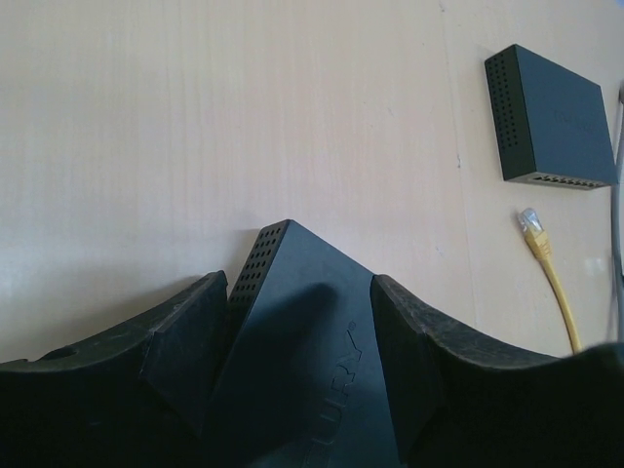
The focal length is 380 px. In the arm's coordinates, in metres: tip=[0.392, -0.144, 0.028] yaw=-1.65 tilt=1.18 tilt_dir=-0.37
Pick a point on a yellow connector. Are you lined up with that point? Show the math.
Yellow connector: at (536, 236)
Spot straight below the gripper: (299, 280)
Offset right in the image ≈ 0.234 m
Offset up in the image ≈ 0.047 m
Image right, in the arm's axes = (cos(yaw), sin(yaw)) = (cos(-1.65), sin(-1.65)) = (-0.079, -0.997)
Image up, in the arm's axes = (-sin(yaw), cos(yaw)) = (0.997, -0.079)
Move = offset right × image right + offset up × image up = 0.234 × (-0.079, -0.997) + 0.047 × (0.997, -0.079) = (0.028, -0.237) m
Target = tip + move = (0.392, -0.144) + (0.028, -0.237) = (0.420, -0.381) m
Distance to move = √(0.028² + (-0.237)²) = 0.239 m
Lined up (within 0.02 m)? 0.239 ≥ 0.02, so no
